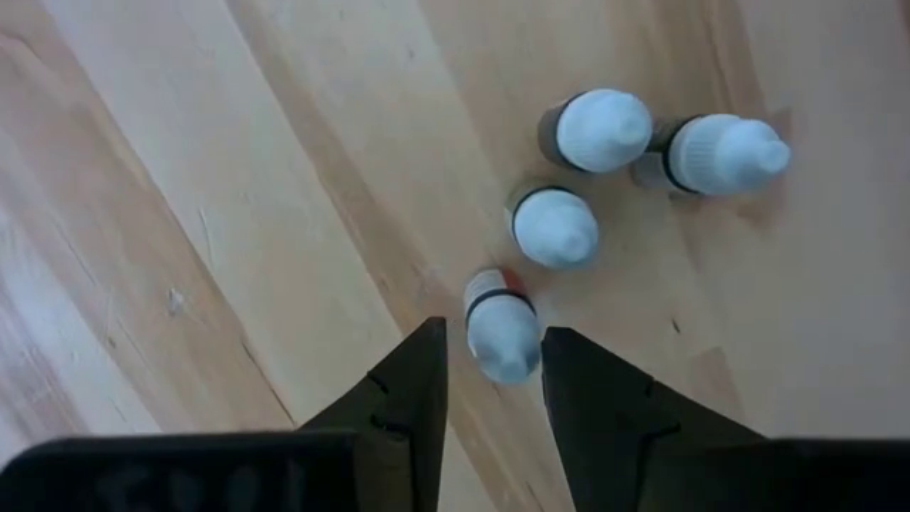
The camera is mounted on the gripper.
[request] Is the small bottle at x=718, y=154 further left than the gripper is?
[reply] No.
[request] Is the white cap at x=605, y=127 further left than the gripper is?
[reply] No.
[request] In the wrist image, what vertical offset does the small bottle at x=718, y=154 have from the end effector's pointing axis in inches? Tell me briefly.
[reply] Shift 1.7 inches up to line up.
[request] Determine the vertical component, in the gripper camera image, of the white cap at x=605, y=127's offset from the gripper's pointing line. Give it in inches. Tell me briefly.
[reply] The white cap at x=605, y=127 is 1.9 inches up.
